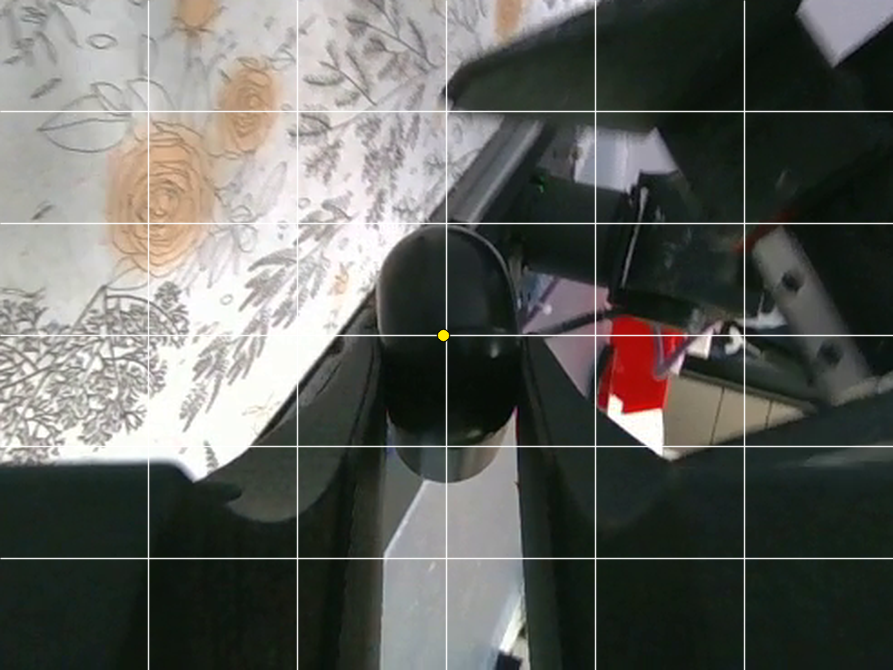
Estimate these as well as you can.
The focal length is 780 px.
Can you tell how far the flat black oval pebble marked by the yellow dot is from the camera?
Its depth is about 4.8 inches.
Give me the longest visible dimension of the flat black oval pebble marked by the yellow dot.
It comes to about 1.8 inches.
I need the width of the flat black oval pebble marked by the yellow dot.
Best guess: 0.8 inches.
